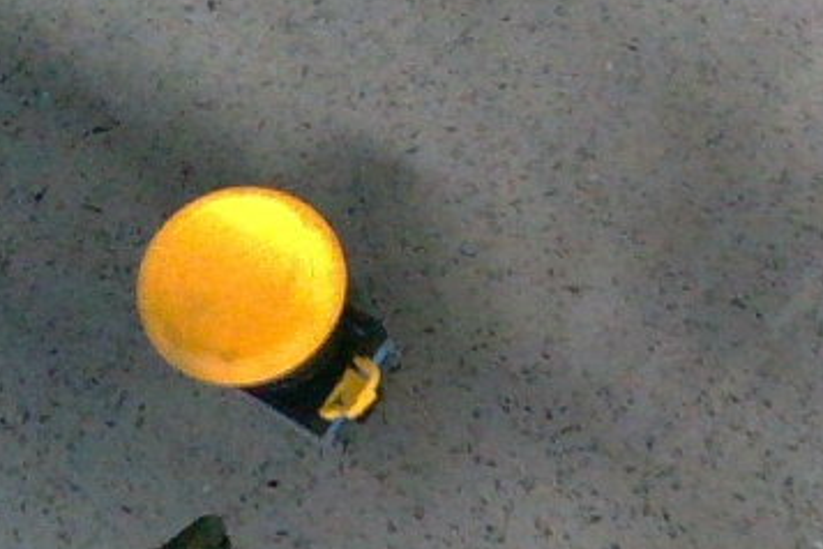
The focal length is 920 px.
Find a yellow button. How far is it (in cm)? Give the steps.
Position in the image: (245, 280)
Endpoints: (139, 287), (346, 287)
Apparent size = 346 - 139 = 207 px
True size: about 3.8 cm
Depth = focal length * true size / apparent size = 920 * 3.8 / 207 = 16.9 cm
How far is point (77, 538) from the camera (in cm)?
22.6
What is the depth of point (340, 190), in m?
0.255
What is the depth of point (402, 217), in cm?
25.3
